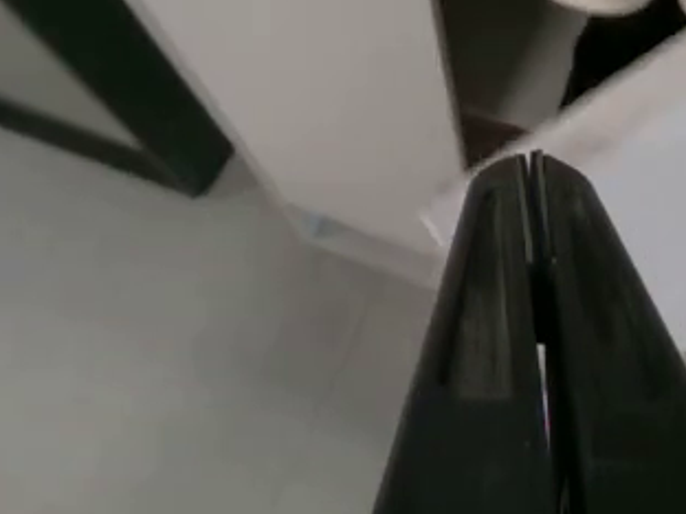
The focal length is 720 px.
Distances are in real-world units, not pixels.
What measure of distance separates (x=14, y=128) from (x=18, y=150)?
1.59 inches

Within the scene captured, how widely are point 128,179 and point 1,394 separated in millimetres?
392

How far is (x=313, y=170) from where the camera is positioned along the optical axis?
79.4cm

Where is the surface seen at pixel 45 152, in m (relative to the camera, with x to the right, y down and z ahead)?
(-0.520, -0.190, 1.393)

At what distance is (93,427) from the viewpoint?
1.188 m

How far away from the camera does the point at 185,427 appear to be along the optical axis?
1150 millimetres

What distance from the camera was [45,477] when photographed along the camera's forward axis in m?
1.180

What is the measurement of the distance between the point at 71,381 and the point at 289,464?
1.274 ft

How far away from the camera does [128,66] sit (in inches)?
37.00

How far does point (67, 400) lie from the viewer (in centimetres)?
121.8

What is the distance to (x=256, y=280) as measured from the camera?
1.208 meters

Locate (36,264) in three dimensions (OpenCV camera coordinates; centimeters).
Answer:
(-50.4, 1.0, 132.7)

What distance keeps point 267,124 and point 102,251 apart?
672 millimetres

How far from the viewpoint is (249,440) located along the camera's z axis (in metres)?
1.114

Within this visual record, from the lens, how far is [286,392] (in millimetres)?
1132

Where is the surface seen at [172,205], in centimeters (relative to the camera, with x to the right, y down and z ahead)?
(-27.7, -8.9, 128.0)

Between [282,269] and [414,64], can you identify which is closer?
[414,64]

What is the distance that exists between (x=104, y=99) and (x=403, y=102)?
0.515 m

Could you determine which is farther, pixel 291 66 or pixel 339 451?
pixel 339 451

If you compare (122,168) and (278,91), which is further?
(122,168)

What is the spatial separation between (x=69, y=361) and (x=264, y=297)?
0.325 m
